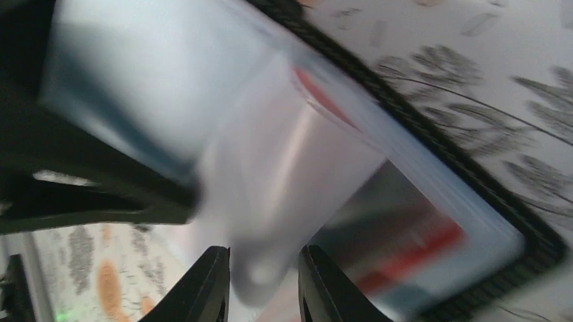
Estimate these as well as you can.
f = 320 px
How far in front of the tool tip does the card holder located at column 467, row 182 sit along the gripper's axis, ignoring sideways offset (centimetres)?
0.6

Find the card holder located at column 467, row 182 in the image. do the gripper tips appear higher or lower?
lower

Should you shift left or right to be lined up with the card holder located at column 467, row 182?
right

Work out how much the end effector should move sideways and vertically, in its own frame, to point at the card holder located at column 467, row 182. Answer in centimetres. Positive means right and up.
5.6, 2.5

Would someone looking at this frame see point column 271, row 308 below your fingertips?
yes

